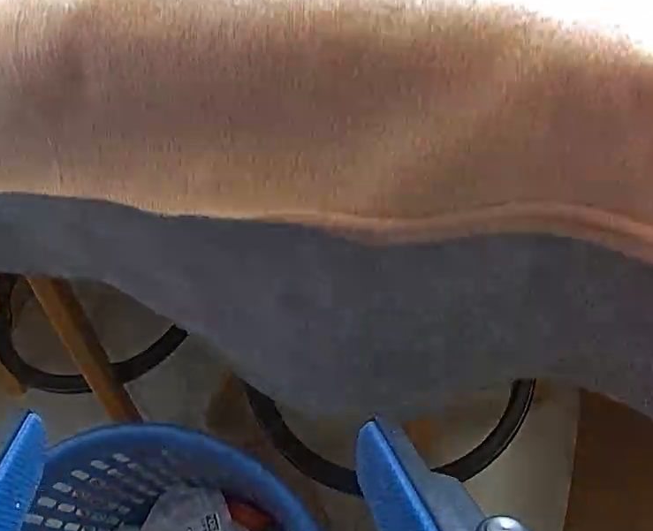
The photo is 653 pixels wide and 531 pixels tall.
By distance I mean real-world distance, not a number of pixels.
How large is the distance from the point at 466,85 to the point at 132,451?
353 millimetres

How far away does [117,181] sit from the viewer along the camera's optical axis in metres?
0.184

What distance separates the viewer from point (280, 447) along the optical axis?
58.2 centimetres

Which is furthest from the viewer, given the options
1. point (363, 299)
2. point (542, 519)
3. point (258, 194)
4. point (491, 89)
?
point (542, 519)

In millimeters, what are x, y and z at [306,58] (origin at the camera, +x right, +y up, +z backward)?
(-4, 57, -144)

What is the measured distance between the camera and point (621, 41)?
12.3 cm

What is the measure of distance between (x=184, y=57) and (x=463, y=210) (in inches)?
3.71

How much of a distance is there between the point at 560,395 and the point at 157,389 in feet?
2.131

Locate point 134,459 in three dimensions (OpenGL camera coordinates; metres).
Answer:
(-0.146, -0.155, -0.392)

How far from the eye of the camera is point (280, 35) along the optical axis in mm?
142

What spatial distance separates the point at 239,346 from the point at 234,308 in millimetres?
33

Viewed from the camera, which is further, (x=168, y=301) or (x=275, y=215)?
(x=168, y=301)

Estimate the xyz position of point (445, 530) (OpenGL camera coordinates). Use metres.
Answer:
(0.021, -0.041, -0.078)

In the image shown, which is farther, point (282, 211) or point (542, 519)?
point (542, 519)

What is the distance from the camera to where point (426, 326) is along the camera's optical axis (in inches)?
9.02

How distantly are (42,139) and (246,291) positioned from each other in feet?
0.381

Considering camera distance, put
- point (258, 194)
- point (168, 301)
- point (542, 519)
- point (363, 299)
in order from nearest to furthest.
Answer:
point (258, 194)
point (363, 299)
point (168, 301)
point (542, 519)

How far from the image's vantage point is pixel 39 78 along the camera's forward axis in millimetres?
164

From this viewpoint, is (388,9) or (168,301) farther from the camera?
(168,301)

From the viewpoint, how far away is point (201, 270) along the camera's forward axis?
0.849 feet

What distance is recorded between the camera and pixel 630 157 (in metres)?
0.135

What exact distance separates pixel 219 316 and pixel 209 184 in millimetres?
125

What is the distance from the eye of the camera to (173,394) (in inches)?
29.84
